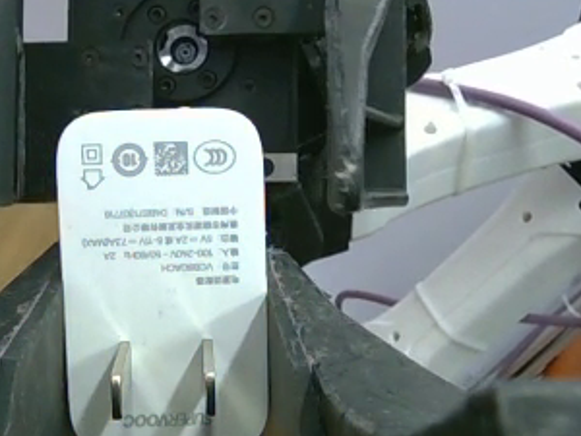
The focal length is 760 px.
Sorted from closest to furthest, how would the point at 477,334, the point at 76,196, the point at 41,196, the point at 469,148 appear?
the point at 76,196, the point at 41,196, the point at 469,148, the point at 477,334

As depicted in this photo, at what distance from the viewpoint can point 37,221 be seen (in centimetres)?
68.2

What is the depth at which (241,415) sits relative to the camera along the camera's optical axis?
0.403ft

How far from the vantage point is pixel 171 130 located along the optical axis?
0.119 meters

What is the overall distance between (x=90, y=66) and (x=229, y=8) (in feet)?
0.152

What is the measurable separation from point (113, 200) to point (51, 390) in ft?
0.099

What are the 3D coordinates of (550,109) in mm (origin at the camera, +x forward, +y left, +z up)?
(389, -128, 54)

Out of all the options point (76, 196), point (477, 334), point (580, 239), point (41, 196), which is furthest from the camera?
point (477, 334)

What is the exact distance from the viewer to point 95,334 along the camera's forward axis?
0.119m

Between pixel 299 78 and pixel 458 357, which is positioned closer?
pixel 299 78

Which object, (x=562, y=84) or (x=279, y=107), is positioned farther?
(x=562, y=84)

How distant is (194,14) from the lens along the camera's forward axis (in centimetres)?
23.6

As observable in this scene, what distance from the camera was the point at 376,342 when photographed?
9.7cm

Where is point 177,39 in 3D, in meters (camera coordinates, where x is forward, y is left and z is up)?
(0.237, 0.036, 0.057)

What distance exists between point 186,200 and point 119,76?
12.0cm

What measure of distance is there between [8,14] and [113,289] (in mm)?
120

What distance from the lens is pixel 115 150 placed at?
11.8cm

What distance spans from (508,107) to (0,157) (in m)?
0.264

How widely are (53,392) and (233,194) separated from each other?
1.61 inches

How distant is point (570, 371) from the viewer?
89.0cm

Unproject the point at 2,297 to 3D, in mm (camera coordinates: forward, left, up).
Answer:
(109, 43, -12)

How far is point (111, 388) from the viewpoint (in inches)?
4.52

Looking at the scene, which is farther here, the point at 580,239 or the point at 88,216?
the point at 580,239
